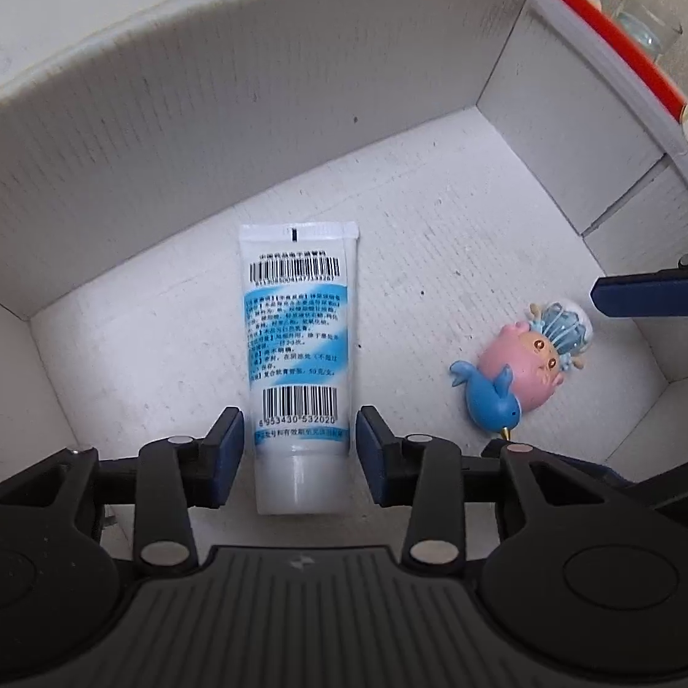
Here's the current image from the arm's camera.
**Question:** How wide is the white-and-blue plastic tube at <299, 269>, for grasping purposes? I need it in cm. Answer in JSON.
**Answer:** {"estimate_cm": 3.8}

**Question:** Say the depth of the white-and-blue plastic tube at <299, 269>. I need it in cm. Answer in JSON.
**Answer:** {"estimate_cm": 18.9}

